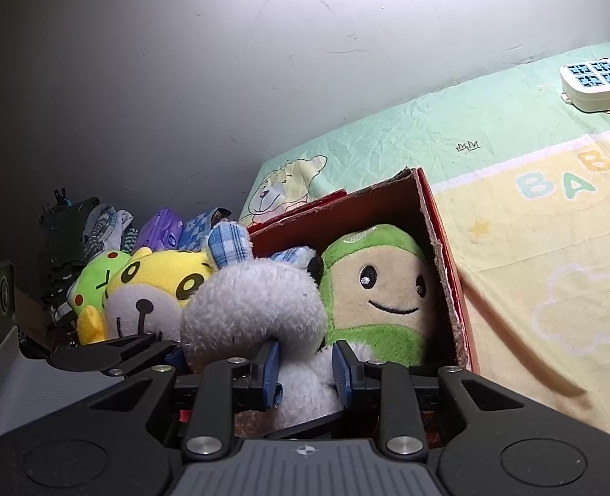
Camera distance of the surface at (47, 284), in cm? 61.0 centimeters.
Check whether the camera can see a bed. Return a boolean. true
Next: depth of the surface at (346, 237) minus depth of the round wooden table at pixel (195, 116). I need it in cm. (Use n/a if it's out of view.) n/a
